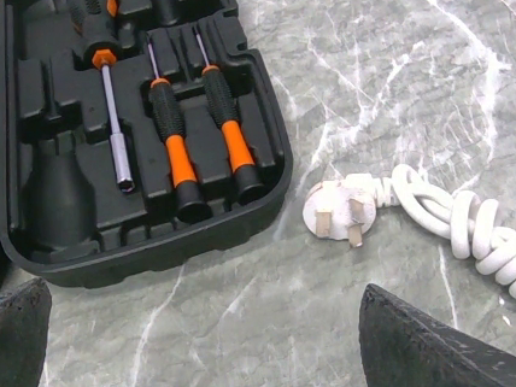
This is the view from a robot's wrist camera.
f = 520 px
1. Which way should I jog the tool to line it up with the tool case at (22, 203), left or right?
left
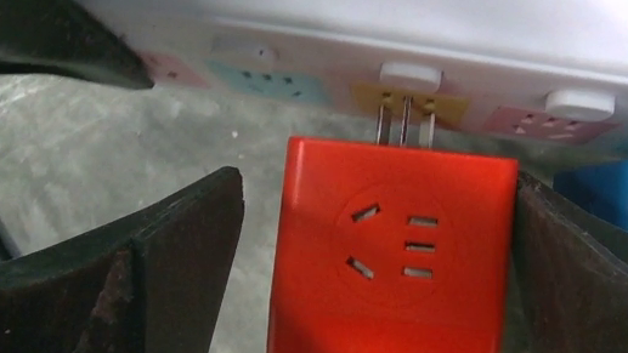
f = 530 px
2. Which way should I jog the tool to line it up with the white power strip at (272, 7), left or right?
left
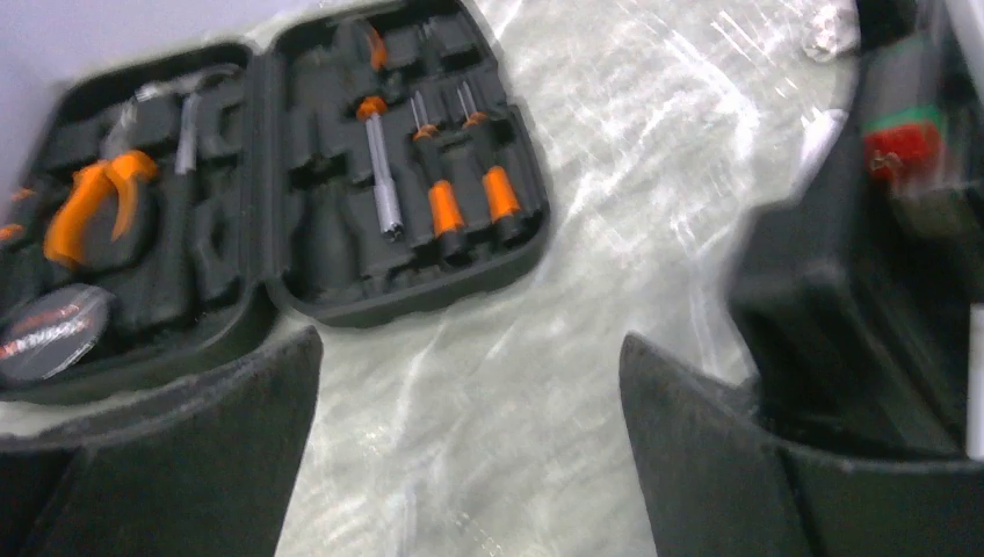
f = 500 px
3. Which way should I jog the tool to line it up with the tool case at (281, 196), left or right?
left
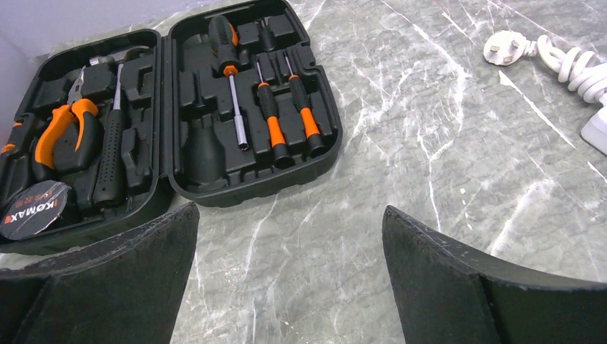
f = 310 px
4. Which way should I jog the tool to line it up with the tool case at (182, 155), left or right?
left
